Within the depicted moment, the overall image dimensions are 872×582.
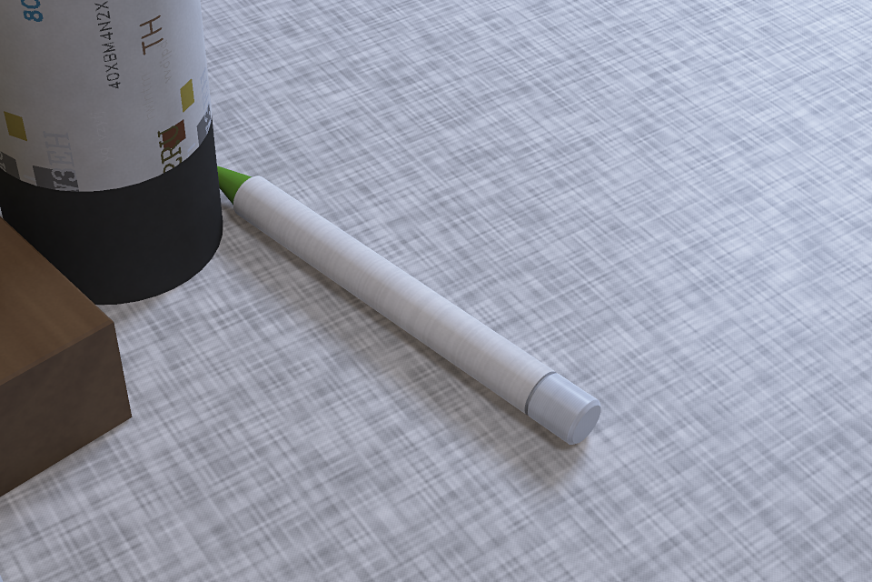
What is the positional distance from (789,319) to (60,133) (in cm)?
19.9

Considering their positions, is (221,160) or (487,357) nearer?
(487,357)

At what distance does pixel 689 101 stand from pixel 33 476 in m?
0.242

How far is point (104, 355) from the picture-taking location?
0.319 m

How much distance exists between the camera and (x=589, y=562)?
1.024 feet

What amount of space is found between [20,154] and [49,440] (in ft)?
0.236

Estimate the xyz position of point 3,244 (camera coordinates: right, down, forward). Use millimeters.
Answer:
(-107, -12, 333)

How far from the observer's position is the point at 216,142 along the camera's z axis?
422 mm

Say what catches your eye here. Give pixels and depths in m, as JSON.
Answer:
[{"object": "marker", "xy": [415, 307], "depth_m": 0.354}]

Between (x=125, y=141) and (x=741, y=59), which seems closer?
(x=125, y=141)

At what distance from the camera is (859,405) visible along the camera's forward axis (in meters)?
0.350

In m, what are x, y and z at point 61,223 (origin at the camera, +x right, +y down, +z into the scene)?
(-0.097, -0.017, 0.349)

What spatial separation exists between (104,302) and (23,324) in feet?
0.181

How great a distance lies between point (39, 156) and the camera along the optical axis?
334 mm

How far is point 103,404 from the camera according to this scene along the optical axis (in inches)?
12.92

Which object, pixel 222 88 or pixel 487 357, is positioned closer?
pixel 487 357

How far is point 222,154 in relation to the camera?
1.369 feet

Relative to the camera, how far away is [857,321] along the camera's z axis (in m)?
0.372
